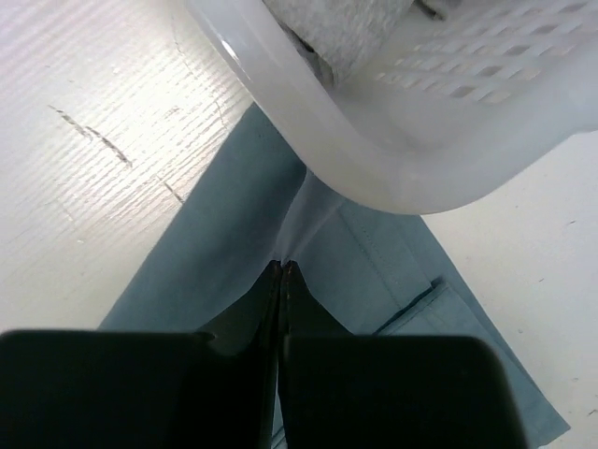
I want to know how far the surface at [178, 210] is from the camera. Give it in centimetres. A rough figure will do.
19 centimetres.
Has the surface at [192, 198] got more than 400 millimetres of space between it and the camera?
No.
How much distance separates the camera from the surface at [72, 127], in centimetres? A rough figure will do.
17 centimetres.
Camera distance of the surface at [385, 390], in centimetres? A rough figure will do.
3 centimetres.
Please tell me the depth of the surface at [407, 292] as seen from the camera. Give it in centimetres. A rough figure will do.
21 centimetres.
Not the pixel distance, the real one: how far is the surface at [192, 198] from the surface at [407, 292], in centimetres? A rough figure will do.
13 centimetres.
